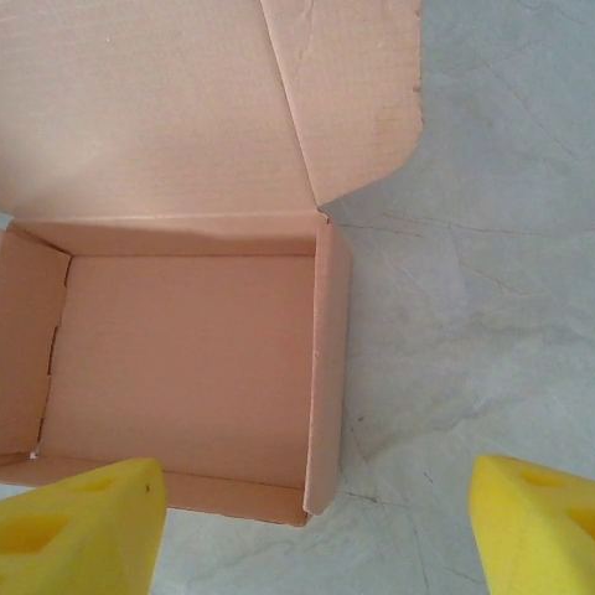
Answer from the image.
Estimate the distance between the fingertips and the paper box @ (x=184, y=360). Use cm. Reply in plain English. The distance from the fingertips to the paper box @ (x=184, y=360) is 14.5cm.
